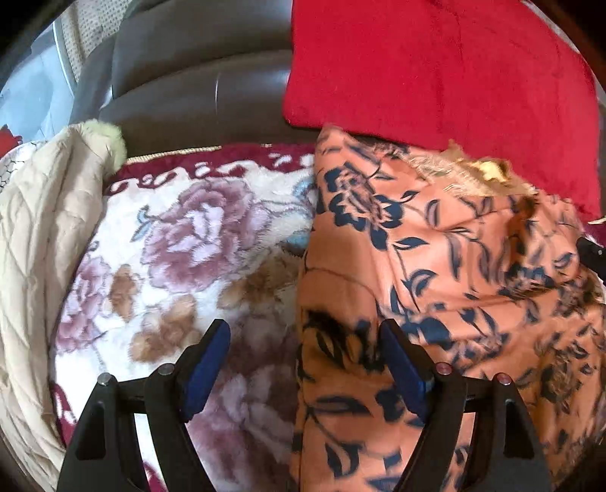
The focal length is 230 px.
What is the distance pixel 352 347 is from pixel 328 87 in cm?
31.2

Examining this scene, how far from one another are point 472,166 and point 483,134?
119 millimetres

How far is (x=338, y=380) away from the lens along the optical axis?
0.10 metres

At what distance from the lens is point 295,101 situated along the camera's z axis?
0.859 ft

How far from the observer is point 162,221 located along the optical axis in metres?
0.21

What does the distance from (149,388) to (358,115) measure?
0.35 m

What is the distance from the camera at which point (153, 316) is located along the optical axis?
6.12 inches

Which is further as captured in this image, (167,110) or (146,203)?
(167,110)

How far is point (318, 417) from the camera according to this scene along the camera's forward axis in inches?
3.78

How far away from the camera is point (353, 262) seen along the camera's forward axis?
12.4 centimetres

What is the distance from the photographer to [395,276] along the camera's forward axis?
0.438ft

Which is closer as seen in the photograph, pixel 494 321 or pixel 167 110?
pixel 494 321

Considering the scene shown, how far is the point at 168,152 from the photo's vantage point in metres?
0.31

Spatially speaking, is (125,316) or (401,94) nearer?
(125,316)

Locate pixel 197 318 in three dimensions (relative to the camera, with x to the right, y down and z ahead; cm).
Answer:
(-7.6, 4.1, 15.3)

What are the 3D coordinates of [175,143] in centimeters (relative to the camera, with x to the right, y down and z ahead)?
(-21.0, -19.3, 30.5)

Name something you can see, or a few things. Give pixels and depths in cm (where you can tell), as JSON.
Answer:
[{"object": "floral blanket", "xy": [197, 235], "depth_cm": 19.7}, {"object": "red cushion", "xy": [435, 68]}, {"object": "beige quilted cloth", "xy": [45, 211]}]

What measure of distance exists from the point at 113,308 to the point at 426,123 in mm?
447
